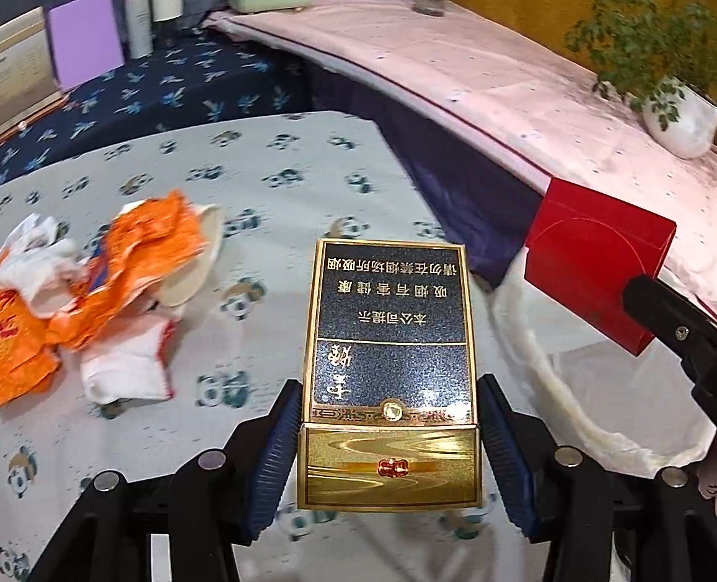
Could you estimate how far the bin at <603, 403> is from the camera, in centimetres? About 36.4 cm from the camera.
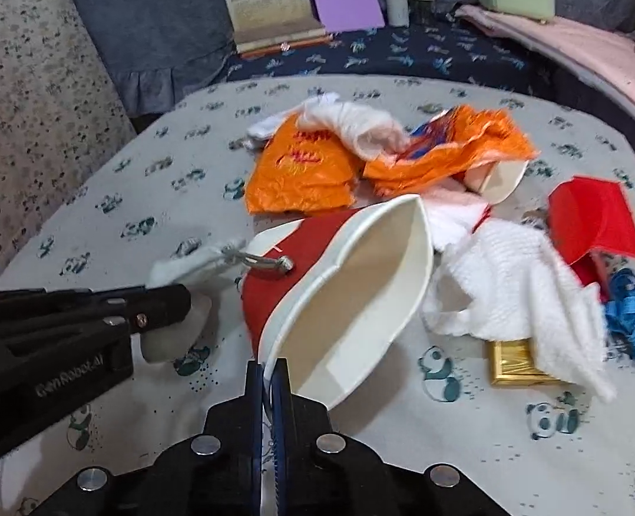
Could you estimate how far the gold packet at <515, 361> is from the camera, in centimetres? About 16.5 cm from the camera.
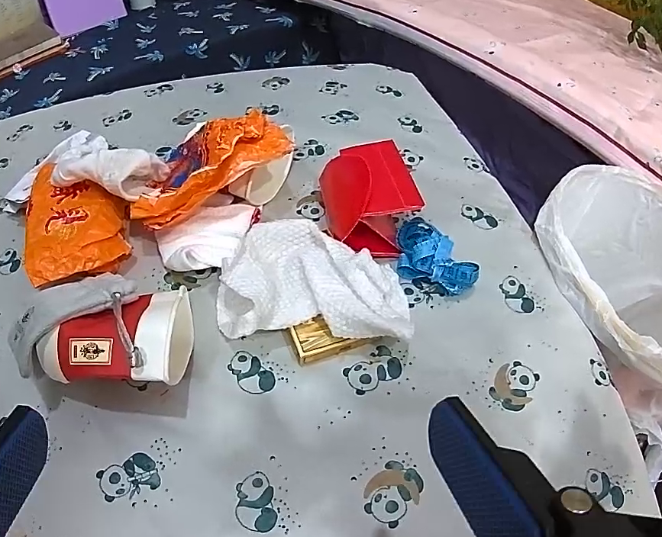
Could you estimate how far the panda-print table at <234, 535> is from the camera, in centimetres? About 20.5 cm from the camera.
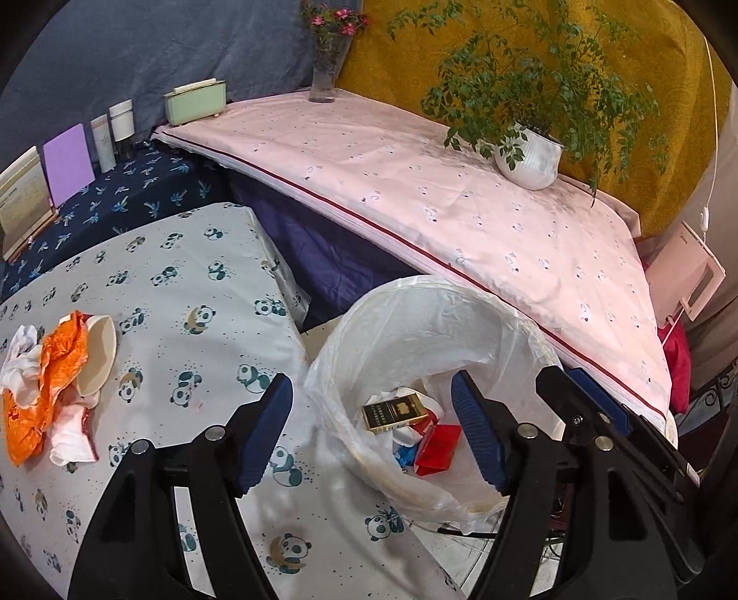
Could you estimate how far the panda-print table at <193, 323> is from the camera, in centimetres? About 24.6 cm from the camera.
